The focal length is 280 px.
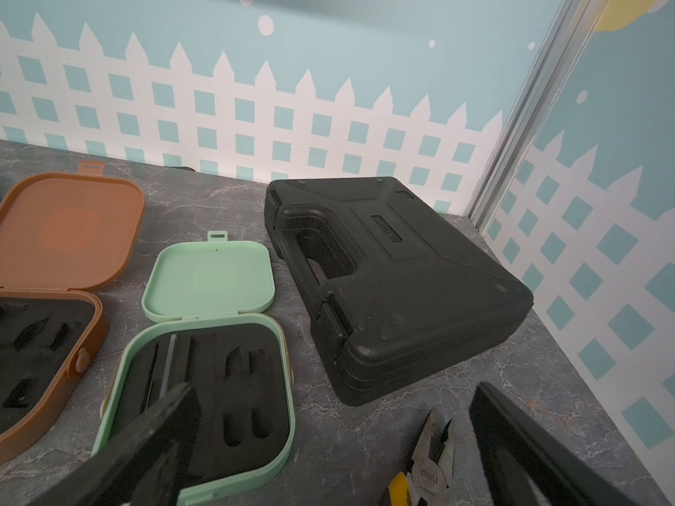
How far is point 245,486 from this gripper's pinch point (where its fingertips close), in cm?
10.9

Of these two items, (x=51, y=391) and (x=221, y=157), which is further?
(x=221, y=157)

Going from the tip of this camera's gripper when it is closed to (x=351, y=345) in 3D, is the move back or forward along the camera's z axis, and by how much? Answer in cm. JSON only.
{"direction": "forward", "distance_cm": 8.6}

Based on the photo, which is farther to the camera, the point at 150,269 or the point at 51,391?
the point at 150,269

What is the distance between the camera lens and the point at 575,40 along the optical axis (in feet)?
1.185

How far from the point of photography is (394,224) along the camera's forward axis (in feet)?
0.996

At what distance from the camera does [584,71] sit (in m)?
0.346

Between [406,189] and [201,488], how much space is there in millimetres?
346

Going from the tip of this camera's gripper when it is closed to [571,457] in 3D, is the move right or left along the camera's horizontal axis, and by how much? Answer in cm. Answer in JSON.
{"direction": "right", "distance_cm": 5.2}

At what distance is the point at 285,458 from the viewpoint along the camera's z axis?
16.8 centimetres

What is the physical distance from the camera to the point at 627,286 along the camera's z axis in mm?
277

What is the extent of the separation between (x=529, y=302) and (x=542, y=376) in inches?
2.93

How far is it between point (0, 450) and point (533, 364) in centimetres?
39.0

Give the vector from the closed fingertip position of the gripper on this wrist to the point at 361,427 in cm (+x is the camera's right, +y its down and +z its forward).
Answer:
(1.7, 6.6, 10.6)

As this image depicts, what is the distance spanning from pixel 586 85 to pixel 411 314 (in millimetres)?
364

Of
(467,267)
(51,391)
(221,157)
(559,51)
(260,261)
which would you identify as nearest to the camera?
(51,391)

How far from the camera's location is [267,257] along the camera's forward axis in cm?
30.8

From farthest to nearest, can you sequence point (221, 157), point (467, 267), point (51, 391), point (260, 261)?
point (221, 157) > point (260, 261) > point (467, 267) > point (51, 391)

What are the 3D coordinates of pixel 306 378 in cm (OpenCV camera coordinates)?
(-2.4, 9.0, 22.2)

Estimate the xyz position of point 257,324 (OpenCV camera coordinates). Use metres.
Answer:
(-0.066, 0.055, 0.234)

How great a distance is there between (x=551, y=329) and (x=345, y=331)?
1.025 ft

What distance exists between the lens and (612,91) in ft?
1.018

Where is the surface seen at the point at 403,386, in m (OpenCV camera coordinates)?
(0.049, 0.093, 0.216)

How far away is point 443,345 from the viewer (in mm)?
208

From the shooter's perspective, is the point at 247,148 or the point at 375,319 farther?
the point at 247,148

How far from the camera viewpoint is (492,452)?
0.285 feet

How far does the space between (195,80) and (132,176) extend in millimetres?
161
